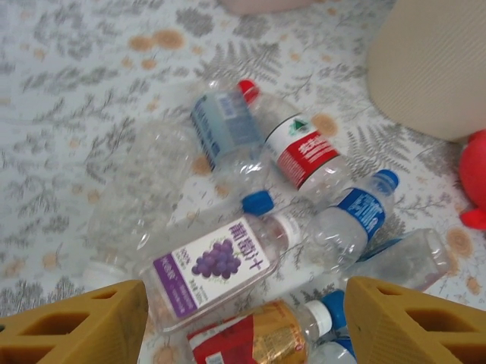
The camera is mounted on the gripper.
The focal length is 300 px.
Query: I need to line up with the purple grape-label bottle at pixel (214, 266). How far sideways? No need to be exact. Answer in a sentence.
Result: Compared with the fingertips, the purple grape-label bottle at pixel (214, 266) sits off to the side by 3 cm to the left.
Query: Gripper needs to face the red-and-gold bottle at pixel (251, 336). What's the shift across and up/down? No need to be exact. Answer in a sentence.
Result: The lateral and vertical move bringing the gripper in line with the red-and-gold bottle at pixel (251, 336) is 1 cm to the right and 14 cm down.
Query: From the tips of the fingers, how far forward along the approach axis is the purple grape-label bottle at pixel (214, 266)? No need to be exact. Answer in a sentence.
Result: Only counting the approach direction, the purple grape-label bottle at pixel (214, 266) is forward of the fingertip plane by 14 cm.
